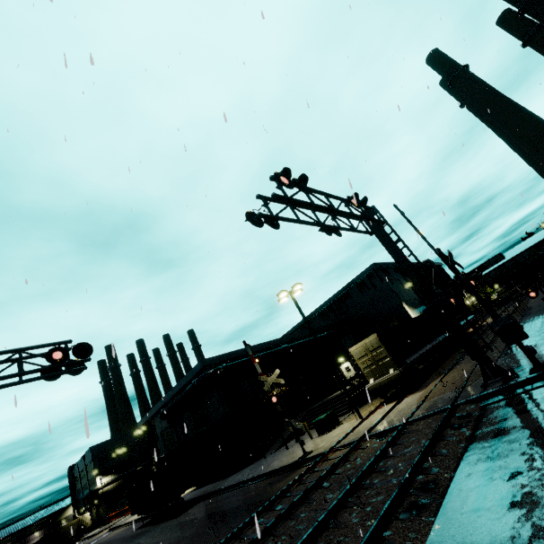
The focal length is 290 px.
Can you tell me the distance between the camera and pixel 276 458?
2154cm

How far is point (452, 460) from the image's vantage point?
7245mm

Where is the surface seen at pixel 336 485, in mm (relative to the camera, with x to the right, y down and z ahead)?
(2259, 7489, 9989)

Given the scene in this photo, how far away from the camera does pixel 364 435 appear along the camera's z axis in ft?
43.6

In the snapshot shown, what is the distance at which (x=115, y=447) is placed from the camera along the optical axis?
65.4 metres

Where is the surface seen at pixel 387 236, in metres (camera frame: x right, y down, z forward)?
(5.46, -1.67, 13.60)

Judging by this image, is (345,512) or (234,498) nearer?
(345,512)

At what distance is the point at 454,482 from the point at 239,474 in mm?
22306

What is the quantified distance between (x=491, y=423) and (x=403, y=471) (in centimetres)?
294

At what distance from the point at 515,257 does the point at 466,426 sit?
8022 centimetres

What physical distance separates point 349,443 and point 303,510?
5460 millimetres

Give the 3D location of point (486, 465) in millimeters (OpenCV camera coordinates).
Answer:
(4766, 4306, 6333)

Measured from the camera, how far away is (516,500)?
4.83m

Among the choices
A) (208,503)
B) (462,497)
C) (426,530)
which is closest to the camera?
(426,530)

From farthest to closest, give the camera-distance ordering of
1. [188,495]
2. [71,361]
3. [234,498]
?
[188,495] > [234,498] > [71,361]

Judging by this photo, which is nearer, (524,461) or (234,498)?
(524,461)

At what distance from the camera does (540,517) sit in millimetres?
4244

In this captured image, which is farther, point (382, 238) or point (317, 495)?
point (382, 238)

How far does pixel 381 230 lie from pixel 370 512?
1080cm

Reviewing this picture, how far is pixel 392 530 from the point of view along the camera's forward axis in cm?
564

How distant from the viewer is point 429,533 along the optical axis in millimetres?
5180

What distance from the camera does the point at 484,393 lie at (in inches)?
399

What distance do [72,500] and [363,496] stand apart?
98.4 metres
